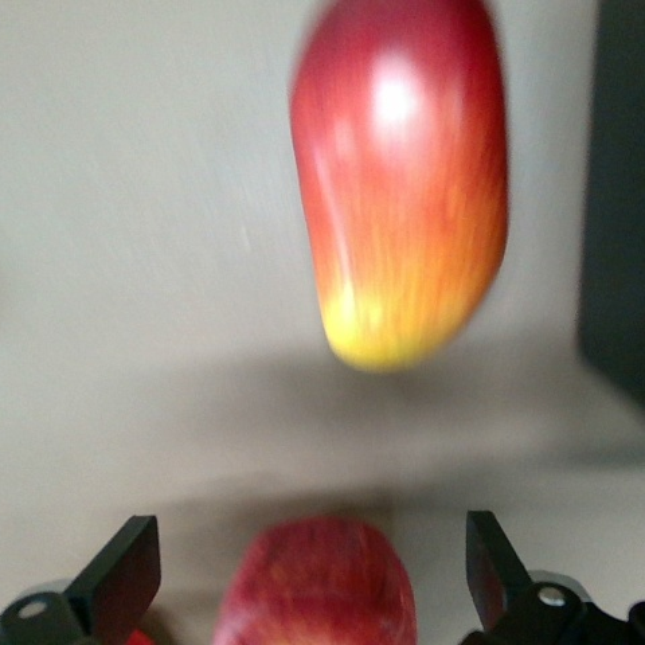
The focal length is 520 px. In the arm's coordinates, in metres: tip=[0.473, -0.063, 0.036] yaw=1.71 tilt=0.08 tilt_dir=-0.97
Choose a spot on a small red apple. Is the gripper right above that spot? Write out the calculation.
Small red apple: at (315, 597)
Spot straight below the gripper: (329, 475)
Gap right in the image ≈ 0.002 m
Gap up in the image ≈ -0.013 m
Image right, in the arm's axes = (cos(yaw), sin(yaw)) = (cos(1.71), sin(1.71)) = (-0.139, 0.990)
Image up, in the arm's axes = (-sin(yaw), cos(yaw)) = (-0.990, -0.139)
Move = gap right × image right + gap up × image up = 0.002 × (-0.139, 0.990) + (-0.013) × (-0.990, -0.139) = (0.013, 0.004) m
New position = tip + move = (0.473, -0.063) + (0.013, 0.004) = (0.486, -0.059) m
Distance to move = √(0.013² + 0.004²) = 0.014 m
Lined up (within 0.02 m)? 0.014 < 0.02, so yes
